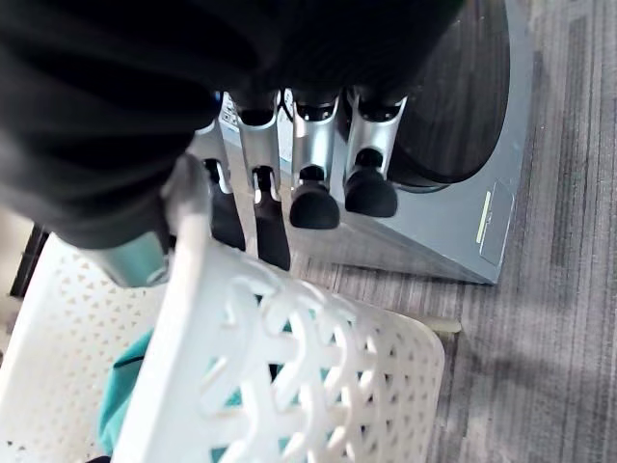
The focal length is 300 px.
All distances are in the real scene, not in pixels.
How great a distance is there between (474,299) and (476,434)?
251mm

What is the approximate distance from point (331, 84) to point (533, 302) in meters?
0.67

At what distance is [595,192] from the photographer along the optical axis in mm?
547

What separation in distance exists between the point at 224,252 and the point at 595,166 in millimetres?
751

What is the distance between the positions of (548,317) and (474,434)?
253 millimetres

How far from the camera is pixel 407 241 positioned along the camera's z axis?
42.7cm

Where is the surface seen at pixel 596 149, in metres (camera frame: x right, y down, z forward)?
(0.553, -0.186, 0.563)

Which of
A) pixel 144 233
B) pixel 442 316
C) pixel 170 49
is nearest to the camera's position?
pixel 170 49

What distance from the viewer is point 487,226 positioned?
22.03 inches

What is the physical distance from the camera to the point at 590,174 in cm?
56.0

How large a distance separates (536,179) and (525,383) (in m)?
0.40

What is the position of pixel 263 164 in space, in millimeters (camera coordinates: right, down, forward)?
(-18, -40, 144)

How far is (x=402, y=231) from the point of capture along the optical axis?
0.40 meters

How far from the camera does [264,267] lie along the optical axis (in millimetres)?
104

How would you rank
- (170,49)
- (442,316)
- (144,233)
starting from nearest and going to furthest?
(170,49), (144,233), (442,316)

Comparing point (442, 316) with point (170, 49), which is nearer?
point (170, 49)

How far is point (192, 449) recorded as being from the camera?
0.08m

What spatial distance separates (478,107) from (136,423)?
1.706 ft

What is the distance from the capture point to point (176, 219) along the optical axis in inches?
3.21

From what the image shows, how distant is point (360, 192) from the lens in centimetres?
12.4

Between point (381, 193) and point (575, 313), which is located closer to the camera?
point (381, 193)

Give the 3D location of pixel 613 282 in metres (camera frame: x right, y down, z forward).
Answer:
(0.520, 0.056, 0.499)

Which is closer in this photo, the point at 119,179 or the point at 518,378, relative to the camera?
the point at 119,179
